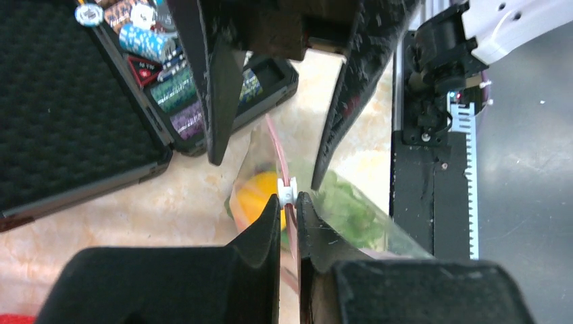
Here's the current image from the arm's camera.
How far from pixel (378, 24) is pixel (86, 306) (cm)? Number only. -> 12.1
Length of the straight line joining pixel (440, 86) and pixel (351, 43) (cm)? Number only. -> 30.2
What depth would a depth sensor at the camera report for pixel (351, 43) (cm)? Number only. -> 12.2
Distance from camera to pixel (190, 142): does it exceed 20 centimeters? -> yep
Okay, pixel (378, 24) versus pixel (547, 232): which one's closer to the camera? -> pixel (378, 24)
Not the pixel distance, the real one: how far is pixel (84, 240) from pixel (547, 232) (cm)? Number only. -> 69.8
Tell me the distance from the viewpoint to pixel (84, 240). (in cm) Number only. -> 43.9
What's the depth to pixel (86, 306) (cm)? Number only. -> 3.0
